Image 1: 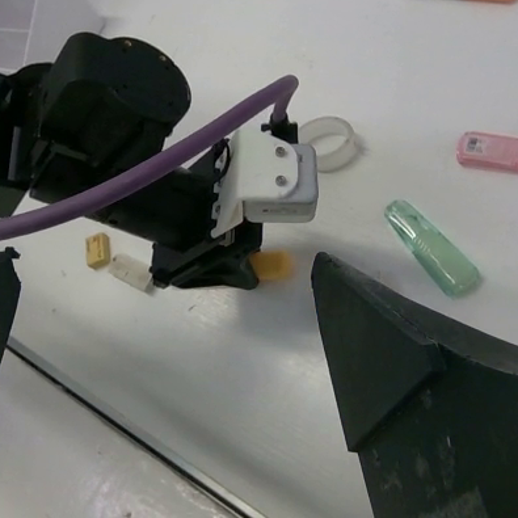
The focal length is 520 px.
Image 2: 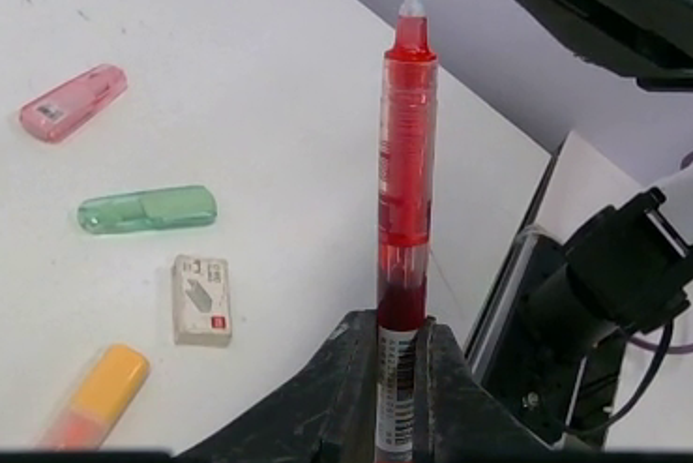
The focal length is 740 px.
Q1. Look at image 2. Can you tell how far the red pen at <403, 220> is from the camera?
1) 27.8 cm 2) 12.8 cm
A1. 2

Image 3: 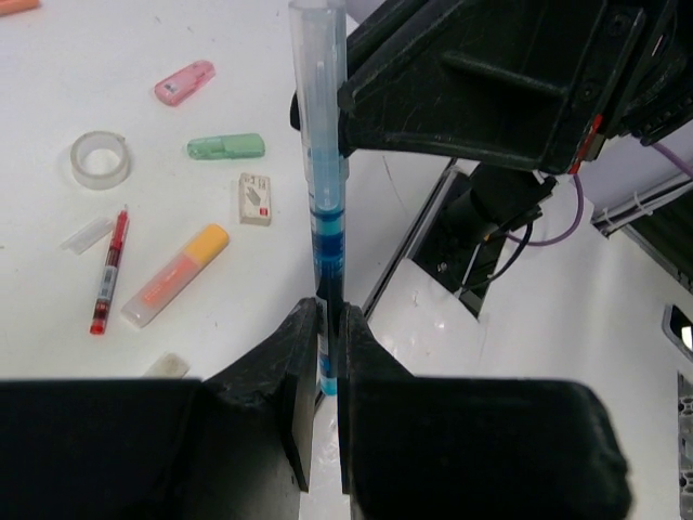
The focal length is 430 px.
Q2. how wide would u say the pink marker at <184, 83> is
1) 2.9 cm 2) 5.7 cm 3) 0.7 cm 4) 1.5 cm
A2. 1

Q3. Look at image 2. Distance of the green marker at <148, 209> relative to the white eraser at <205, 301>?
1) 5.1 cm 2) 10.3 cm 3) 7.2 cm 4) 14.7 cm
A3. 3

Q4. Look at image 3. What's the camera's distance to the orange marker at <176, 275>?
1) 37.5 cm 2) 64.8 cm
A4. 1

